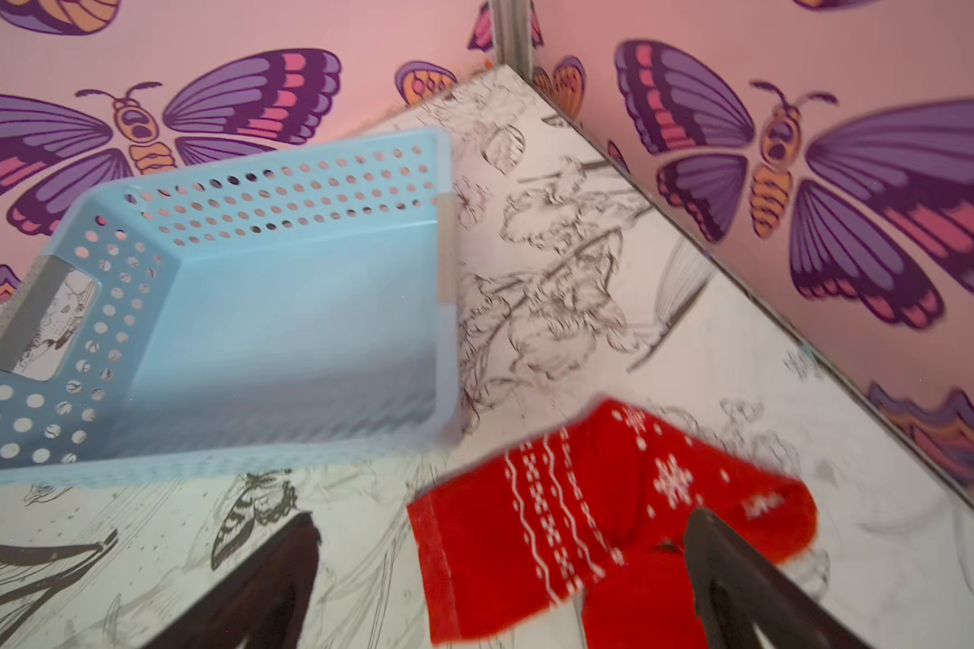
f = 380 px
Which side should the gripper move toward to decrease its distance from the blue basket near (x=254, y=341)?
left

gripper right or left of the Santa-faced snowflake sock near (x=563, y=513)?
left

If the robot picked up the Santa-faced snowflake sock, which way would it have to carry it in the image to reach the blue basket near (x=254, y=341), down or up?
up

